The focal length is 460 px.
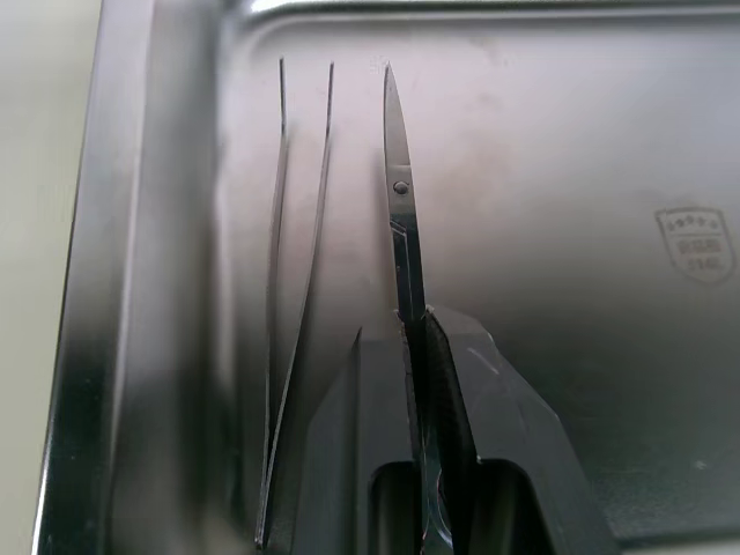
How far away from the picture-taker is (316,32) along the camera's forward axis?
0.147 meters

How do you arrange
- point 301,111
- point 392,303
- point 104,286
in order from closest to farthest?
point 104,286, point 392,303, point 301,111

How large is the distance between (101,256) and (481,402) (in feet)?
0.274

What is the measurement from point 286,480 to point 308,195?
73 millimetres

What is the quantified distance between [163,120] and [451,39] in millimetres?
98

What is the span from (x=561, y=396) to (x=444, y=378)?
52 mm

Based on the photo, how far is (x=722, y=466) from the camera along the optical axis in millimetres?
106

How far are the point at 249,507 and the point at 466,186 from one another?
100mm

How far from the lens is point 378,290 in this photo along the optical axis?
0.389 ft

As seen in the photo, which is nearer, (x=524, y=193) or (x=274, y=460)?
(x=274, y=460)

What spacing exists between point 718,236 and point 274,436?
5.38 inches

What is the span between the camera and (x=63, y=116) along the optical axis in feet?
0.441

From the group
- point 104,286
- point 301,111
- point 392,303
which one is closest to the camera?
point 104,286

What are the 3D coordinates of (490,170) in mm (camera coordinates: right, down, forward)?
(37, -32, 137)

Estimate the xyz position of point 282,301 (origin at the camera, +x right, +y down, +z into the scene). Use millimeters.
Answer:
(-21, 6, 114)

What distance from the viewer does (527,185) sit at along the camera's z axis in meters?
0.135

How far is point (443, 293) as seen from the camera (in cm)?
12.0

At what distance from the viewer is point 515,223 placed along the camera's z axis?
130 mm

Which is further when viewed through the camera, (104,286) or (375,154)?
(375,154)

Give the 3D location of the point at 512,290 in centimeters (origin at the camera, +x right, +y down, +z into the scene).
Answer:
(3.9, 0.4, 12.1)

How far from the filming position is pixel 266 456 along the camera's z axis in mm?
99

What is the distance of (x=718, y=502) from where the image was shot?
0.103 m

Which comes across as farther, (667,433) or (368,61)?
(368,61)
